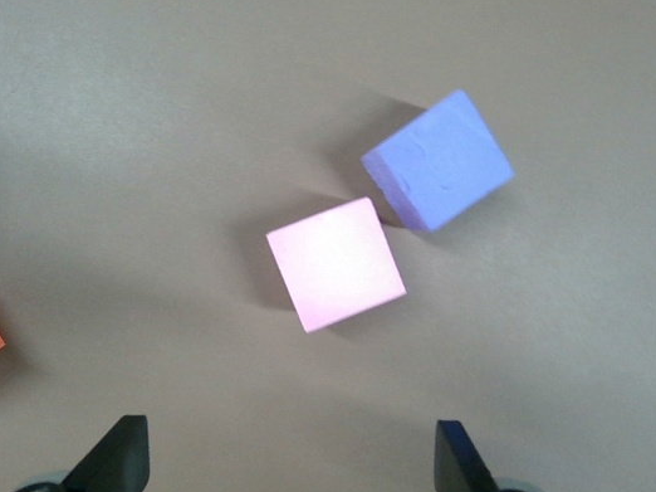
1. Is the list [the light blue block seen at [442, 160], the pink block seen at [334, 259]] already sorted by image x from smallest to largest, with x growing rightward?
no
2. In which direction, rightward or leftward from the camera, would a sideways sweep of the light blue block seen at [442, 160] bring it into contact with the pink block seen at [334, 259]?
leftward
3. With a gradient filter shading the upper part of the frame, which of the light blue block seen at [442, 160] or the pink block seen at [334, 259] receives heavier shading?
the light blue block
